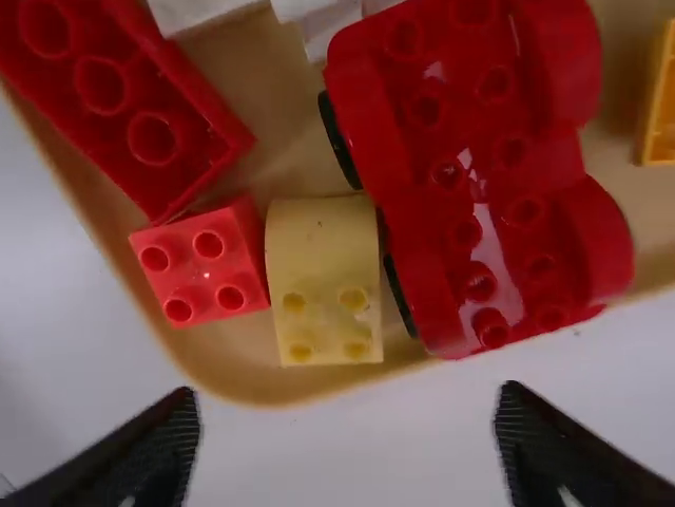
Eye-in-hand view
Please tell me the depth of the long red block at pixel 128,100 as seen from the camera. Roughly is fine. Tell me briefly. It's roughly 4 inches from the lens.
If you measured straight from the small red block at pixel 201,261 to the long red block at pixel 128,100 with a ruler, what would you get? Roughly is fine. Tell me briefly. 2 inches or so.
